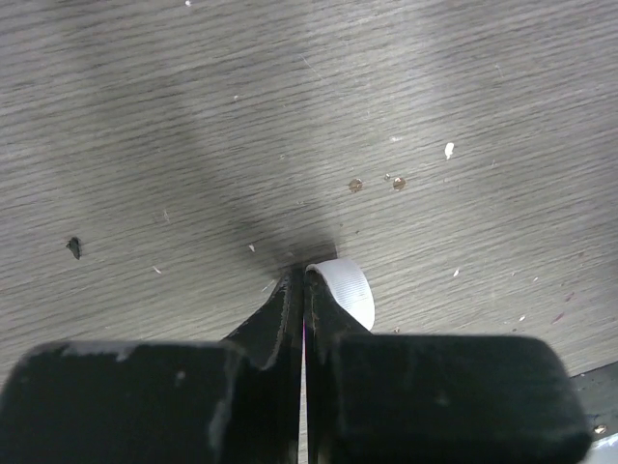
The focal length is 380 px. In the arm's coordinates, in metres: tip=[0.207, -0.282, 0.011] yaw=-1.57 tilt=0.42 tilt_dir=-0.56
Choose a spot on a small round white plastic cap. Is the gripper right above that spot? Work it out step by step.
Small round white plastic cap: pixel (342, 275)
Going straight down, the gripper lands at: (299, 275)
Offset right in the picture ≈ 0.012 m
Offset up in the picture ≈ 0.011 m
Picture right, in the arm's axes = (cos(yaw), sin(yaw)) = (cos(-1.57), sin(-1.57)) = (0.001, -1.000)
Picture up, in the arm's axes = (-sin(yaw), cos(yaw)) = (1.000, 0.001)
Move = offset right × picture right + offset up × picture up = 0.012 × (0.001, -1.000) + 0.011 × (1.000, 0.001) = (0.011, -0.012) m
Goal = tip + move = (0.207, -0.282) + (0.011, -0.012) = (0.218, -0.294) m
Distance to move = √(0.011² + (-0.012)²) = 0.016 m
Lined up (within 0.02 m)? 0.016 < 0.02, so yes
